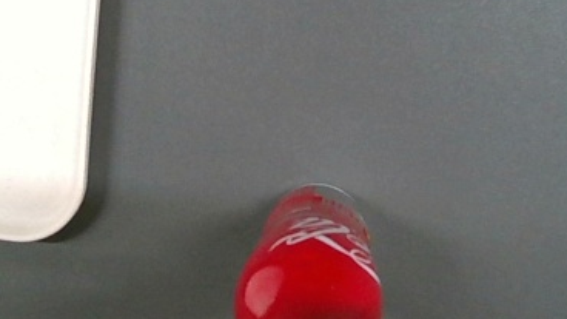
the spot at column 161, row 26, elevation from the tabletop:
0.00 m.
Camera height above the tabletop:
0.31 m.
